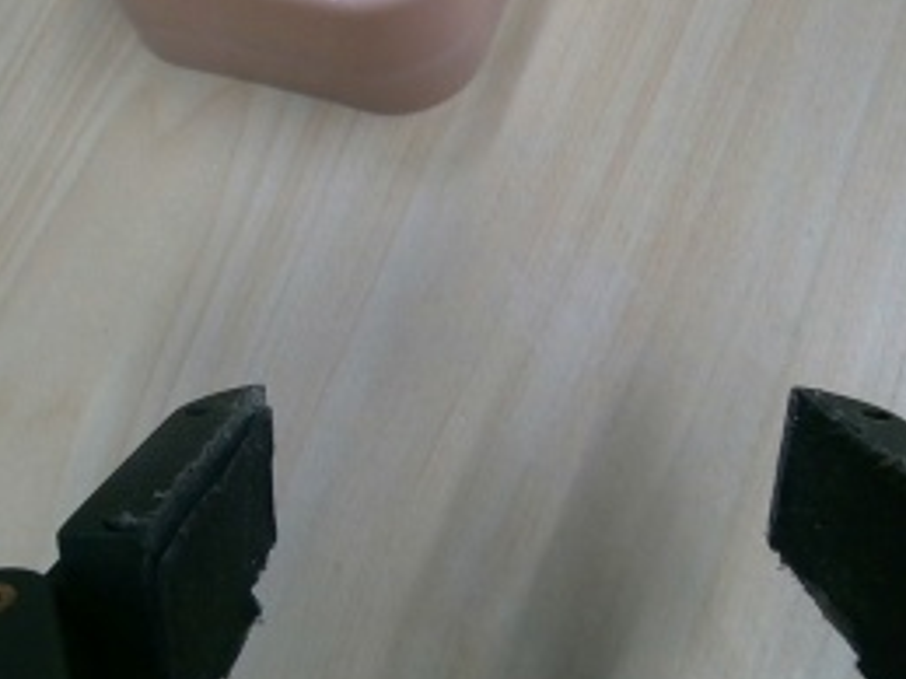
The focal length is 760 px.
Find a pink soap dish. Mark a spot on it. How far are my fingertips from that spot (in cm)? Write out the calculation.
Where the fingertips would meet: pixel (523, 439), depth ~ 11.4 cm
Pink soap dish: pixel (369, 40), depth ~ 14.5 cm
Forward = object depth - fingertip depth = 14.5 - 11.4 = 3.1 cm
Right of the fingertips ~ -2.7 cm
Down from the fingertips ~ -7.4 cm
Straight-line distance = sqrt(forward**2 + right**2 + down**2) = sqrt(3.1**2 + (-2.7)**2 + (-7.4)**2) = 8.5 cm
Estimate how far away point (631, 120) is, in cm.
16.1
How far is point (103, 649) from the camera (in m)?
0.068
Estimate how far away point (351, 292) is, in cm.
16.0
